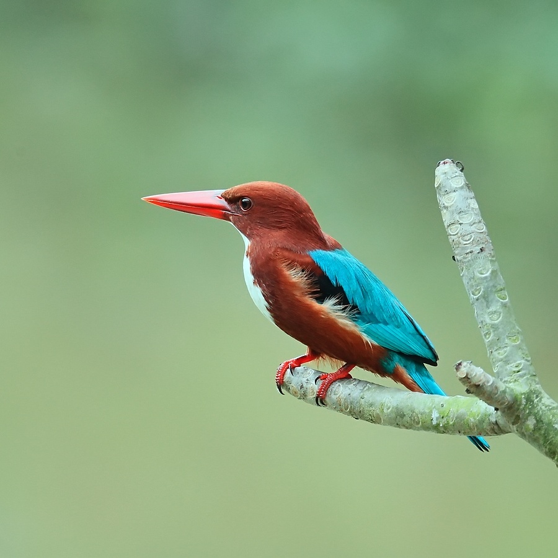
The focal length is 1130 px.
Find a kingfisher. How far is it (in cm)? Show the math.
Position in the image: (315, 288)
Opposite edges: (186, 191), (487, 449)
Size in the image = √((487 - 186)² + (449 - 191)²) = 396 px
True size ≈ 24.5 cm
Distance = focal length · true size / size in the image = 1130 · 24.5 / 396 = 69.9 cm
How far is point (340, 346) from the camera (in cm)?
70.0
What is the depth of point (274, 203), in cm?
69.3
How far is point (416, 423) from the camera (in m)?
0.63
